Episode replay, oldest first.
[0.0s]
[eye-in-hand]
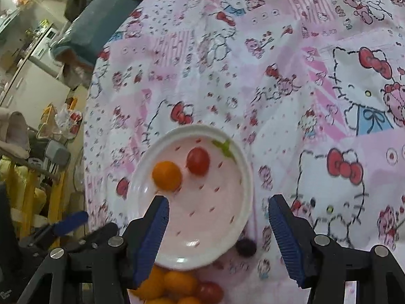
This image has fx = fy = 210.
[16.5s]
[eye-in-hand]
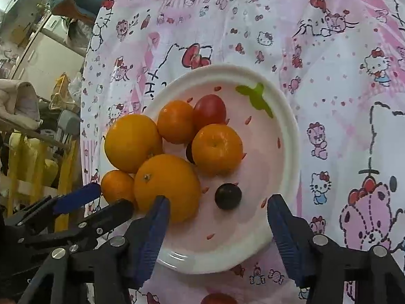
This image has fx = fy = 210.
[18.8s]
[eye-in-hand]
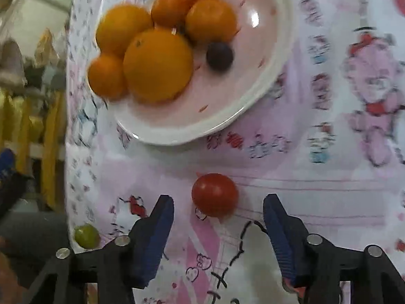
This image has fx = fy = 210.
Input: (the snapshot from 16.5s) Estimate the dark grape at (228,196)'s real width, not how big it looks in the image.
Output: Something like 0.9 inches.
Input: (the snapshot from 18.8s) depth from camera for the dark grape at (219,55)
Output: Estimated at 6.1 inches.
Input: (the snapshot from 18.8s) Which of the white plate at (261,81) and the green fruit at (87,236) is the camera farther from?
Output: The green fruit is deeper.
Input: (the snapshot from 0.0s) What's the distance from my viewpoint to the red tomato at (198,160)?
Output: Around 11.1 inches.
